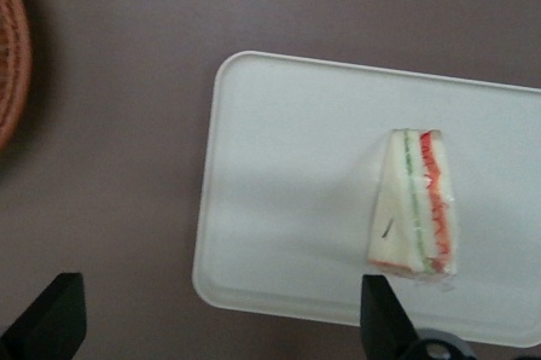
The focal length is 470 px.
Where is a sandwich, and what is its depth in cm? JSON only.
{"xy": [416, 207], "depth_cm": 42.8}
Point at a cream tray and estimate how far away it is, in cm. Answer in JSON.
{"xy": [271, 197], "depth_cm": 47.9}
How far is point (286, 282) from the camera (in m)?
0.49
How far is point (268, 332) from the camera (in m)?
0.50
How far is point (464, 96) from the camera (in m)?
0.46
